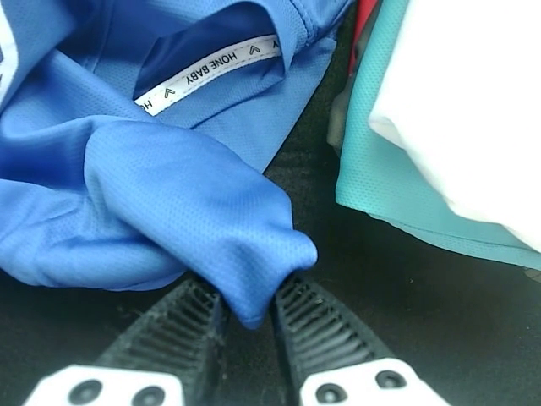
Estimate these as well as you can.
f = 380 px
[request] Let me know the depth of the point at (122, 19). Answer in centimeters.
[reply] Around 14.3 cm.
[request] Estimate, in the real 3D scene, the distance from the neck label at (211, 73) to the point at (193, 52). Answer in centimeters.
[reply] Just about 1.2 cm.
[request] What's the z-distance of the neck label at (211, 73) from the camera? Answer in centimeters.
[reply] Roughly 17.0 cm.
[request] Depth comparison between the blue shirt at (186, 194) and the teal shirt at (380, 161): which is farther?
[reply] My answer is the teal shirt.
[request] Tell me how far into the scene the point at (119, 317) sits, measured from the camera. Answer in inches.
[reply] I'd say 7.4 in.
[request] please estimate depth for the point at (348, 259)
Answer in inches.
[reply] It's roughly 7.9 in from the lens.
